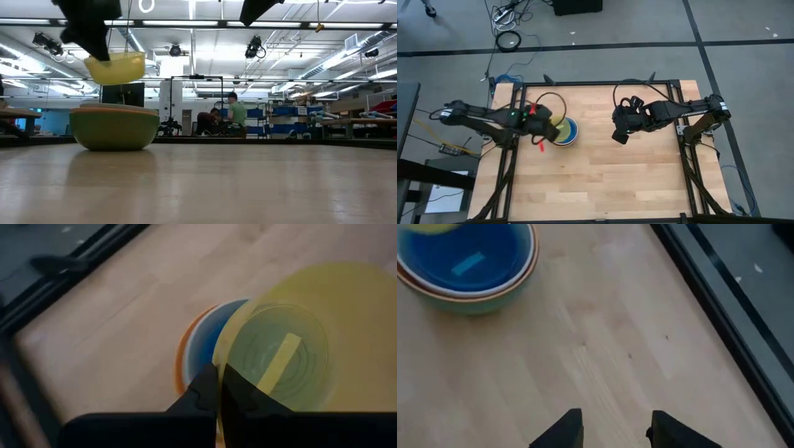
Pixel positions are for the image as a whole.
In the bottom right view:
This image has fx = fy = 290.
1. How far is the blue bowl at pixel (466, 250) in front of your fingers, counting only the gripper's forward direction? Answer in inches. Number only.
12.4
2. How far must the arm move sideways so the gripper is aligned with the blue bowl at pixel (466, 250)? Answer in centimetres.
left: 16.4
